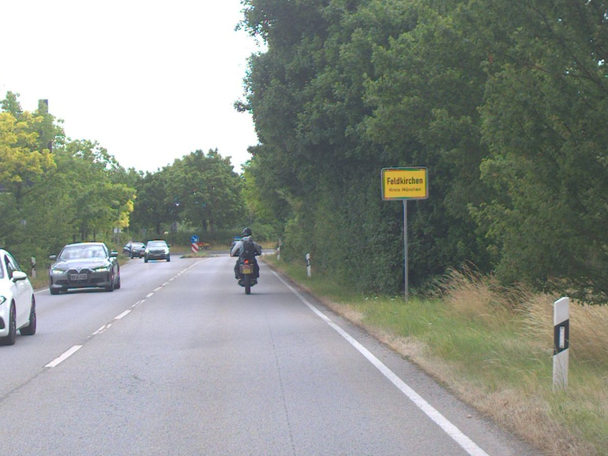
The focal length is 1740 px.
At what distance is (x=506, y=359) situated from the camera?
19396mm

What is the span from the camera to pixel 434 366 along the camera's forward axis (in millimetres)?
19827

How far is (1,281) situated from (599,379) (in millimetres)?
11872

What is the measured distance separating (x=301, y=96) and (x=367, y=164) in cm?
242

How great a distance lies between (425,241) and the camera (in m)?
38.4

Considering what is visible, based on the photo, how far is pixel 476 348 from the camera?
71.7 feet

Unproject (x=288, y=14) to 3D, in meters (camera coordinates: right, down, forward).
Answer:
(-0.39, -5.43, 44.66)

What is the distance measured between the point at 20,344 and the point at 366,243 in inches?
860

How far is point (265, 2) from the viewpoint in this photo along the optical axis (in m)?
44.1

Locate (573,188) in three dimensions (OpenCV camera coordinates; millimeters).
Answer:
(3121, -449, 20228)

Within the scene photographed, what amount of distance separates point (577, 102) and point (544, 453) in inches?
293

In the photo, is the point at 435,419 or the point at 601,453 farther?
the point at 435,419

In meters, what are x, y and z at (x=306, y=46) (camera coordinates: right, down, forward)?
(0.06, -4.78, 46.28)

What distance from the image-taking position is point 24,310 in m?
25.2

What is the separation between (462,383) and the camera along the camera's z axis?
56.9 ft

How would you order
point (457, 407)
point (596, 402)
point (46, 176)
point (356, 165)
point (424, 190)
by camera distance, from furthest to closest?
point (46, 176) → point (356, 165) → point (424, 190) → point (457, 407) → point (596, 402)

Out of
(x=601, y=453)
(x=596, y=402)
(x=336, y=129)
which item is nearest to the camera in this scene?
(x=601, y=453)

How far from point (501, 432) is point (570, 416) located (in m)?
0.60

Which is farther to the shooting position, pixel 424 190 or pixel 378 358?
pixel 424 190

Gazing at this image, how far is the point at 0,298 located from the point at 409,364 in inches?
290

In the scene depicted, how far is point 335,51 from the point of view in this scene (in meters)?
41.9

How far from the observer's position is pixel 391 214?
39.8 metres

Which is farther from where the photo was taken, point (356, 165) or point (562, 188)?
point (356, 165)
